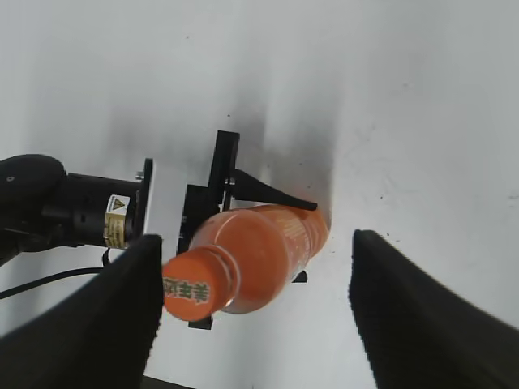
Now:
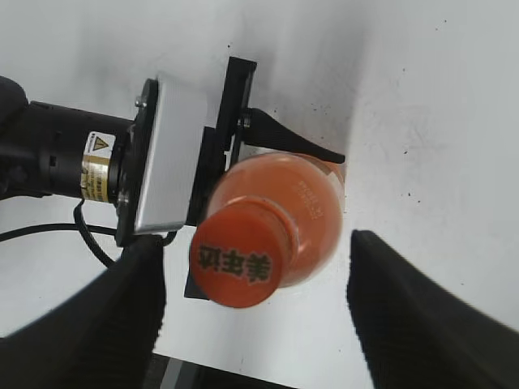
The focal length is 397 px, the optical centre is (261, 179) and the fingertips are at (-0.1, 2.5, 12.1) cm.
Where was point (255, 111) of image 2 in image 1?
[238, 172]
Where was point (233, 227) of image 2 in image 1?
[184, 264]
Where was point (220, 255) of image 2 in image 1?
[177, 285]
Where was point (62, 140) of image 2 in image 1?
[90, 202]
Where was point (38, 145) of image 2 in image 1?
[72, 207]
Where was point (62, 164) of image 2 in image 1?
[90, 221]
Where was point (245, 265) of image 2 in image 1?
[193, 291]
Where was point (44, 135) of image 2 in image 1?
[76, 199]
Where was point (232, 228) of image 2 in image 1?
[184, 265]
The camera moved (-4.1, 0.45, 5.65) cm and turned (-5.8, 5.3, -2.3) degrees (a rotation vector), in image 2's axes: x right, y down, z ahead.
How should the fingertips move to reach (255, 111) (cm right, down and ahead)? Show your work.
Match in image 1: (238, 172)
Lens distortion: small
Corrected for the turn = (238, 172) rotated by (5.8, -5.3, 2.3) degrees = (202, 130)
Shift in x = 202 − 255 = -53 px
Pixels from centre = 202 − 261 = -59 px
Depth = (focal length × move right − pixels from centre × move ahead) / shift = (397 × (-4.1) − (-59) × 5.65) / (-53) = (-1627.7 − (-333.35)) / (-53) = -1294.35 / (-53) = 24.4 cm
Right of the camera = (x − centre x) × depth / focal length = (255 − 261) × 24.4 / 397 = -0.4 cm
Down from the camera = (y − centre y) × depth / focal length = (111 − 179) × 24.4 / 397 = -4.2 cm
Offset = (right, down, depth) − fingertips = (-0.4, -4.2, 24.4) − (-0.1, 2.5, 12.1) = (-0.3, -6.7, 12.3) cm
Between the fingers? no
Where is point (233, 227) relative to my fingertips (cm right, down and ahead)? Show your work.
Match in image 1: (184, 264)
Lens distortion: small
Corrected for the turn = (184, 264) rotated by (5.8, -5.3, 2.3) degrees = (144, 220)
Shift in x = 144 − 233 = -89 px
Pixels from centre = 144 − 261 = -117 px
Depth = (focal length × move right − pixels from centre × move ahead) / shift = (397 × (-4.1) − (-117) × 5.65) / (-89) = (-1627.7 − (-661.05)) / (-89) = -966.65 / (-89) = 10.9 cm
Right of the camera = (x − centre x) × depth / focal length = (233 − 261) × 10.9 / 397 = -0.8 cm
Down from the camera = (y − centre y) × depth / focal length = (227 − 179) × 10.9 / 397 = 1.3 cm
Offset = (right, down, depth) − fingertips = (-0.8, 1.3, 10.9) − (-0.1, 2.5, 12.1) = (-0.7, -1.2, -1.2) cm
Between the fingers? maybe
